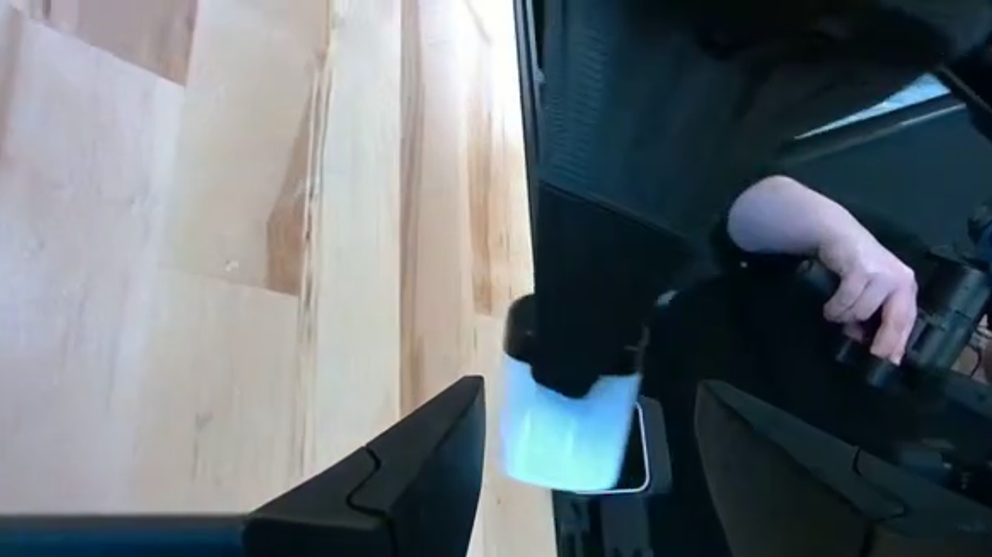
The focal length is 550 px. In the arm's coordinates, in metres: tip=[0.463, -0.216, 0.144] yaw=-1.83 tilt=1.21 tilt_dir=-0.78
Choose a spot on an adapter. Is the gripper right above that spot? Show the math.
Adapter: at (570, 433)
Where the gripper would land: (553, 418)
Gap right in the picture ≈ 0.002 m
Gap up in the picture ≈ -0.004 m
Picture right, in the arm's axes = (cos(yaw), sin(yaw)) = (cos(-1.83), sin(-1.83)) = (-0.256, -0.967)
Picture up, in the arm's axes = (-sin(yaw), cos(yaw)) = (0.967, -0.256)
Move = gap right · picture right + gap up · picture up = 0.002 · (-0.256, -0.967) + (-0.004) · (0.967, -0.256) = (-0.004, -0.001) m
Target = tip + move = (0.463, -0.216) + (-0.004, -0.001) = (0.459, -0.217) m
Length of the move = √((-0.004)² + (-0.001)²) = 0.004 m
Lined up (within 0.02 m)? 0.004 < 0.02, so yes
